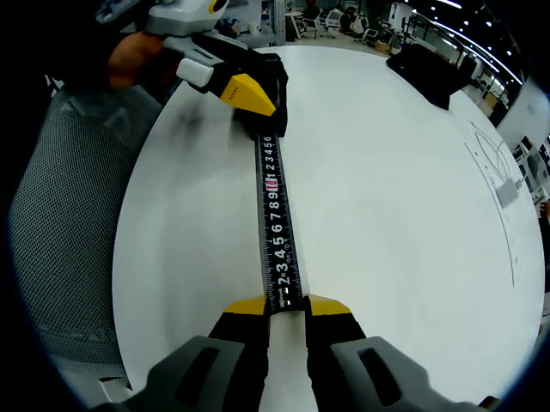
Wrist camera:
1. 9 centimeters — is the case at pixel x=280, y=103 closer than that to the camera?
no
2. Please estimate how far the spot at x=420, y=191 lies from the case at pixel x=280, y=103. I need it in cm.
17.7 centimeters
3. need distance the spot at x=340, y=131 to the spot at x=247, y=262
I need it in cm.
17.7 centimeters
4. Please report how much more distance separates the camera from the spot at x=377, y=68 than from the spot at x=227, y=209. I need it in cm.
15.9 centimeters
